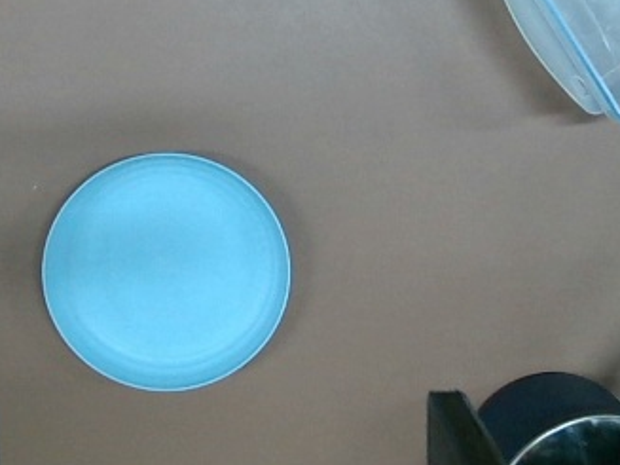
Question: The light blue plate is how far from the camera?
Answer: In this image, the depth of the light blue plate is roughly 61.5 cm.

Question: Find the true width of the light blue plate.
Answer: The true width of the light blue plate is 20.3 cm.

